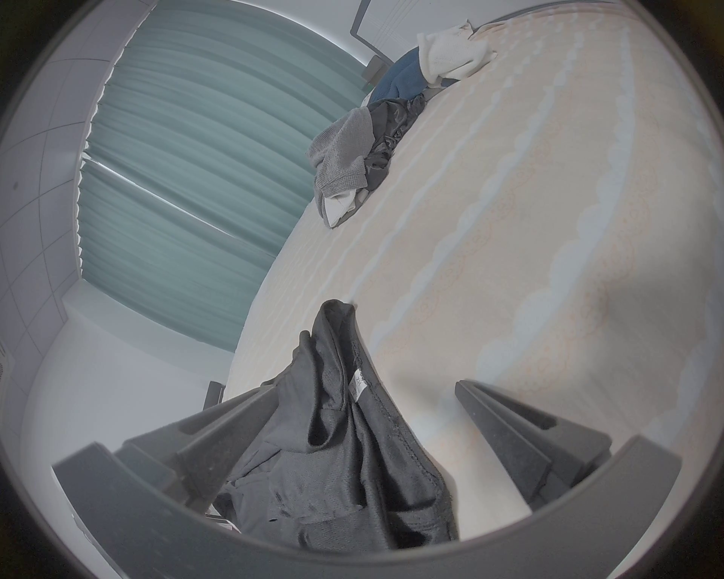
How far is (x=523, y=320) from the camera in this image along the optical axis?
0.07m

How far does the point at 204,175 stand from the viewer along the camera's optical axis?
112.5cm

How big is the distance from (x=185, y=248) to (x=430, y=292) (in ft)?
7.02

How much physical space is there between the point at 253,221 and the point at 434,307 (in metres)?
1.74

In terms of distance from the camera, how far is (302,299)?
35.3 cm

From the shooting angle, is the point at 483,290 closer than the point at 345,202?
Yes

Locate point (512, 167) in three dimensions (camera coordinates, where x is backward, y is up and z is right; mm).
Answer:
(-105, 89, 109)

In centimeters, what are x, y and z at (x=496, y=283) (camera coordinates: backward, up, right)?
(-9.3, 0.4, 7.3)

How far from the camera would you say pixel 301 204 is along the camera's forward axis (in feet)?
4.81

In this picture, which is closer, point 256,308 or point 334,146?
point 334,146

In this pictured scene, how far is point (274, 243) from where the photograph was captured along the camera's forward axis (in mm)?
1611

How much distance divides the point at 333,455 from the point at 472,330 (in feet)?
0.42

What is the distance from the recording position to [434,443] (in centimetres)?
8.1

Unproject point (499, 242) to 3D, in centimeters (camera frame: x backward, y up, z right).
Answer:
(-9.9, 2.8, 8.2)

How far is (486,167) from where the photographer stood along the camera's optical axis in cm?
12.6

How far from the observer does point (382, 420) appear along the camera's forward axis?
11.1 cm

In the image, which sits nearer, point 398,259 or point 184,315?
point 398,259

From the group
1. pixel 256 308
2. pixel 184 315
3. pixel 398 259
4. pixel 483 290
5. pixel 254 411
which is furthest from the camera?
pixel 184 315

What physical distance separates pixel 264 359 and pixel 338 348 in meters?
0.34

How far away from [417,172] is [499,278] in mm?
181

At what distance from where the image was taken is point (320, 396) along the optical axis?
150 mm

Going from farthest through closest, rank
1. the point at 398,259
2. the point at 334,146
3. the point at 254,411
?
the point at 334,146
the point at 398,259
the point at 254,411

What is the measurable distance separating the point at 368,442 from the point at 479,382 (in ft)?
0.25
